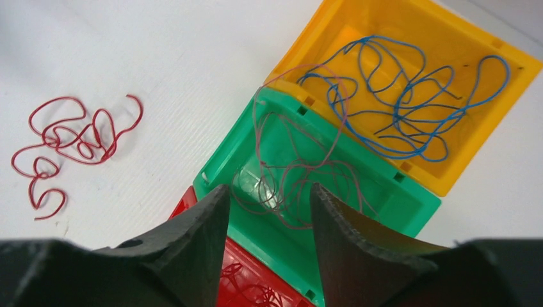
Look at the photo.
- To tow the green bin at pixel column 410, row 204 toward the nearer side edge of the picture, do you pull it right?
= yes
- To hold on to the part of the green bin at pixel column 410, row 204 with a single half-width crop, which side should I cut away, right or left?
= left
